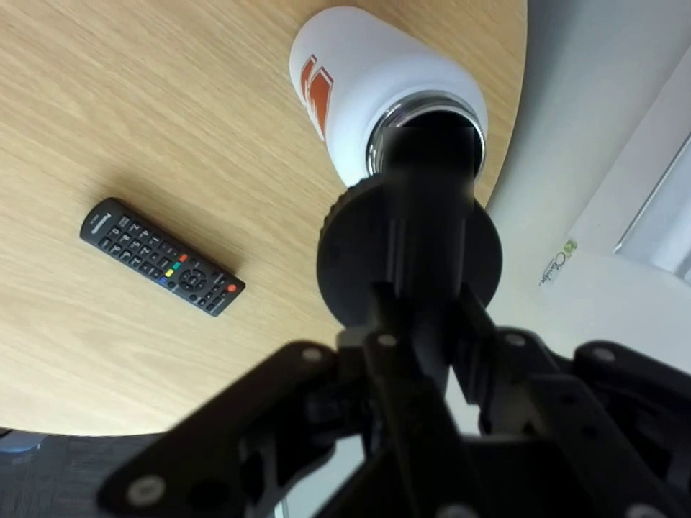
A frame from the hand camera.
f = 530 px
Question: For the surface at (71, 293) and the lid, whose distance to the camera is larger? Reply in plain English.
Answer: Looks like the surface at (71, 293).

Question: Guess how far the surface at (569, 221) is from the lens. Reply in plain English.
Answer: The camera is 0.465 m from the surface at (569, 221).

